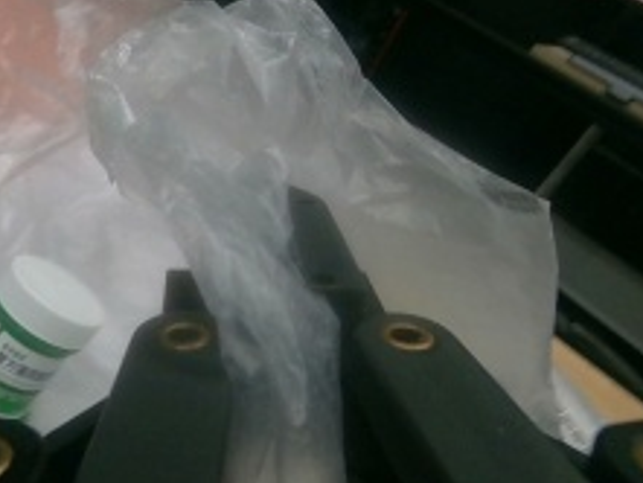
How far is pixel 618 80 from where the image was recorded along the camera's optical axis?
127.7cm

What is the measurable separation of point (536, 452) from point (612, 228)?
172.5 cm

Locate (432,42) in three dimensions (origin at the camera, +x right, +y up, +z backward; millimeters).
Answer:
(318, 590, -1930)

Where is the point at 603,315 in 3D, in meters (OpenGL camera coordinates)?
(0.687, -0.182, -1.723)

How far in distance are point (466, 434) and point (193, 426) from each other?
0.081ft

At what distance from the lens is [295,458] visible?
74mm

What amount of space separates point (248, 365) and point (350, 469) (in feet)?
0.054

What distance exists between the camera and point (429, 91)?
1942mm

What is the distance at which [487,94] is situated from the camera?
178.9 cm

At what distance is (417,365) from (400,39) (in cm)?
207.3

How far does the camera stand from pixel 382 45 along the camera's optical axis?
2.055 m

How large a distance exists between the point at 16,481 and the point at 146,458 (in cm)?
1.1

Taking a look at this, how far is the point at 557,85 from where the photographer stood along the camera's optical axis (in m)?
1.108

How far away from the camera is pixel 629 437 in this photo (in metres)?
0.065

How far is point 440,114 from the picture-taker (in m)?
1.904

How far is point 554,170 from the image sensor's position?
1654mm

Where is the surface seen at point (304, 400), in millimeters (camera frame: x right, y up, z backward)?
(-2, -18, -75)
